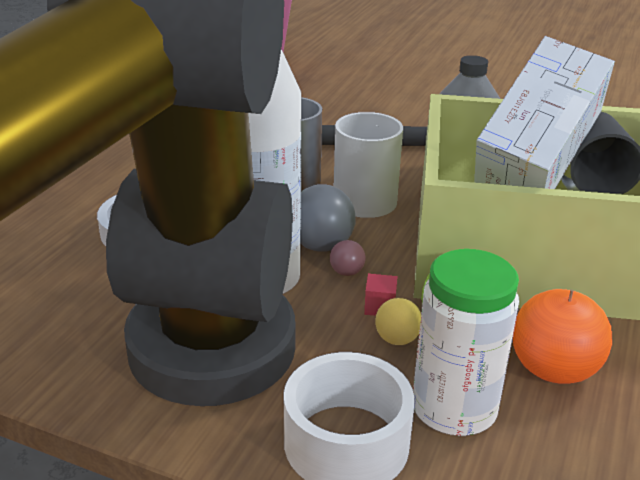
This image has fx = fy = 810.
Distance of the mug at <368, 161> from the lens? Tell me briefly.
Approximately 0.835 m.
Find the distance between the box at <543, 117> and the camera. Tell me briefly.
Roughly 0.689 m.
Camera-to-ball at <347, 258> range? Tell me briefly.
Approximately 0.759 m.
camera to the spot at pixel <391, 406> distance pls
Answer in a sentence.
It's 0.606 m away.
